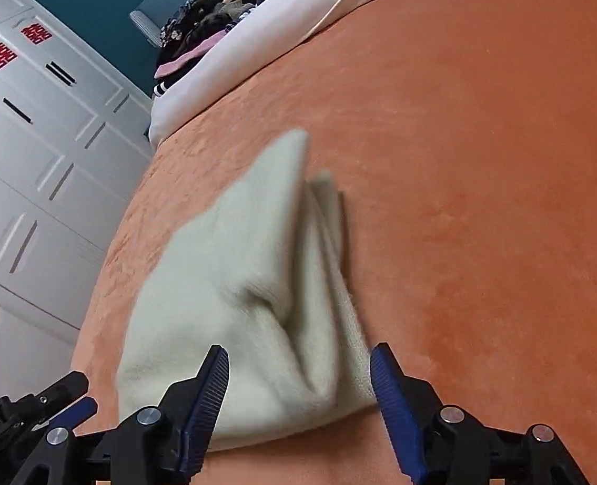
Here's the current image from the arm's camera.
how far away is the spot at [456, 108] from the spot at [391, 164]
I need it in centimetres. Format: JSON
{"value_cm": 10.0}
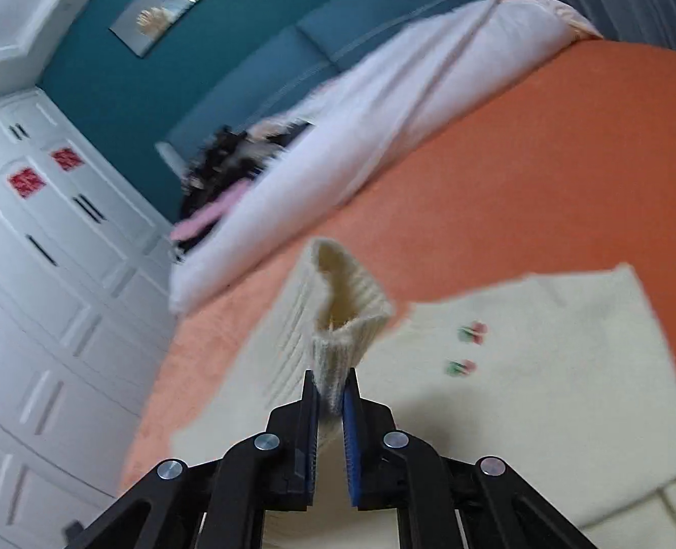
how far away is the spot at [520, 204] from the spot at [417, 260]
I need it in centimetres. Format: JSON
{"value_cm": 14.8}
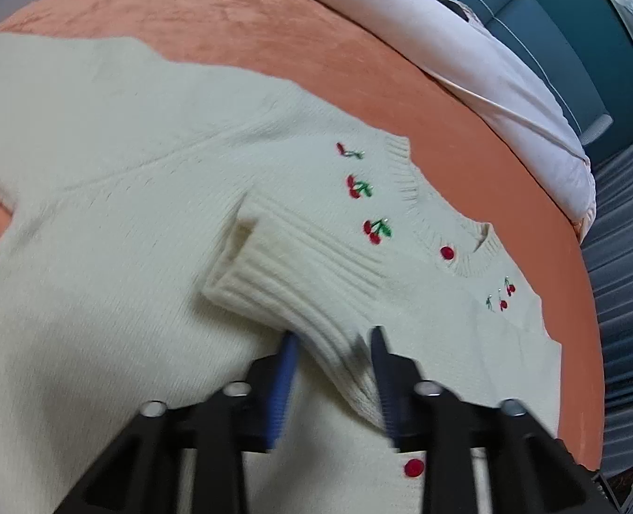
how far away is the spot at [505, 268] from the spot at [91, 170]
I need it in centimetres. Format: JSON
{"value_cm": 37.9}
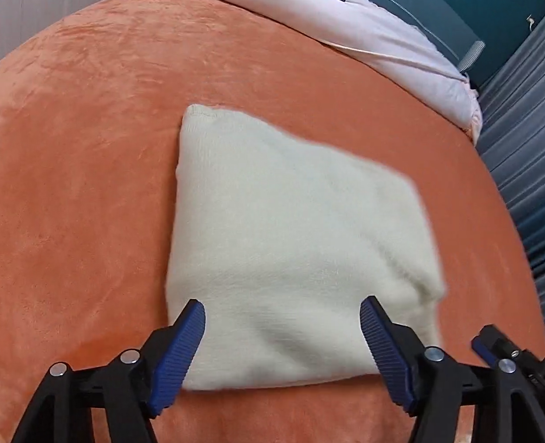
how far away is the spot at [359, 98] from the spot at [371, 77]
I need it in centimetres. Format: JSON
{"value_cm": 29.9}
